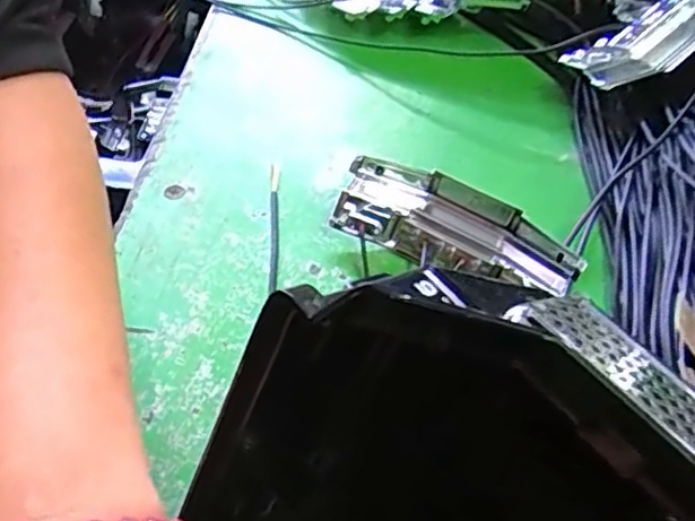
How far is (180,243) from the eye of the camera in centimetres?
29.8

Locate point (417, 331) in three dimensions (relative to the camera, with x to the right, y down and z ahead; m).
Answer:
(0.013, 0.013, 0.131)

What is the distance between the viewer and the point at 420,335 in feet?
0.434

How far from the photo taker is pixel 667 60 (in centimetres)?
36.3

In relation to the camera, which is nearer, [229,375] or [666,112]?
[229,375]

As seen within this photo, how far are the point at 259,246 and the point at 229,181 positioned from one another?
4.5 centimetres

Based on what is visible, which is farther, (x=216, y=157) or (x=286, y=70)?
(x=286, y=70)

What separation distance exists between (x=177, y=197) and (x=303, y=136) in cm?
7.3

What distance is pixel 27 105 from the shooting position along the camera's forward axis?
226 millimetres

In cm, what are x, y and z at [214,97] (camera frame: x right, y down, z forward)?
(-7.1, -8.6, 36.9)

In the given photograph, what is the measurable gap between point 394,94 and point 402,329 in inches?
10.50

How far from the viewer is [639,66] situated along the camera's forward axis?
366mm

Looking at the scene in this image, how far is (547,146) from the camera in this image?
1.173 ft

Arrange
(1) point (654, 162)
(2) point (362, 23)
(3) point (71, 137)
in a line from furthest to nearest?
(2) point (362, 23), (1) point (654, 162), (3) point (71, 137)

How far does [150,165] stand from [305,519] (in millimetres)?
192

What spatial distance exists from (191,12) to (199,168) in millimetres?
635

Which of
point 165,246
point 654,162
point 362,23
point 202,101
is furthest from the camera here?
point 362,23

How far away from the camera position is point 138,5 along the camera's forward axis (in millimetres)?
929

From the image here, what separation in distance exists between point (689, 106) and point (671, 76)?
1.8cm

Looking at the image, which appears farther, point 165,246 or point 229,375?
point 165,246

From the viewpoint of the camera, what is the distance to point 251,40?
0.409 meters

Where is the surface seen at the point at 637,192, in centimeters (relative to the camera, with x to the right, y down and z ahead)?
(12.8, -3.0, 32.4)

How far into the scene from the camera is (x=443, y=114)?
1.211 ft
